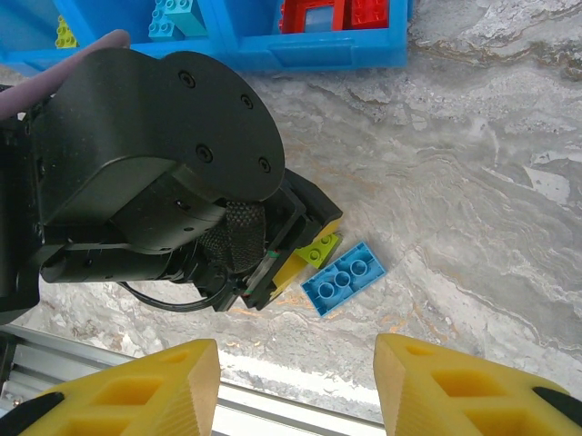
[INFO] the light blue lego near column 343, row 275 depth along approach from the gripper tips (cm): 17
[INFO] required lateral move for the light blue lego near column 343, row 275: right
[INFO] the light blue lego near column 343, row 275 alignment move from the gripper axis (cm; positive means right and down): [4, 10]
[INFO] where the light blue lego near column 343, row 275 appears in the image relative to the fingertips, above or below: above
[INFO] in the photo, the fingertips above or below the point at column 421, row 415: above
